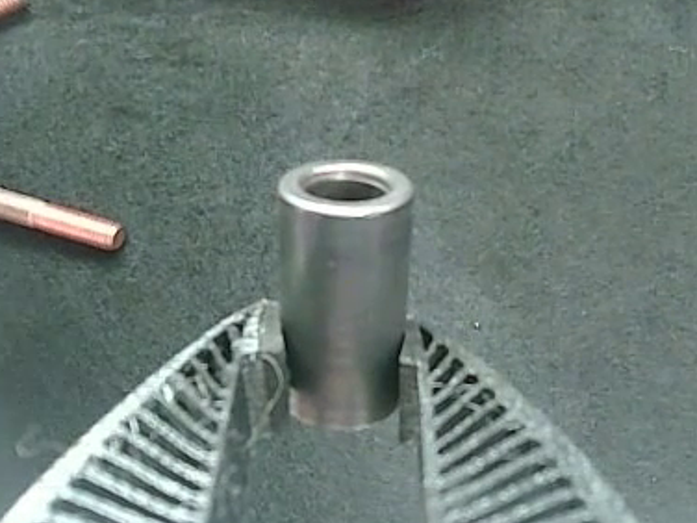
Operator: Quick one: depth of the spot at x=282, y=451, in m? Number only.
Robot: 0.259
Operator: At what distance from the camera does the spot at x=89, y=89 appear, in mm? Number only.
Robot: 298
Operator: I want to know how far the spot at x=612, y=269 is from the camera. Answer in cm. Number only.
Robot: 24.5
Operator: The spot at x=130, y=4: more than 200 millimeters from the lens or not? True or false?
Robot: True
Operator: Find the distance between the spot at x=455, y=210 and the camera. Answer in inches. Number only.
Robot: 10.2
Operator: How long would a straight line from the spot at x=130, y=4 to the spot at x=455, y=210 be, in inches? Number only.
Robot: 5.6
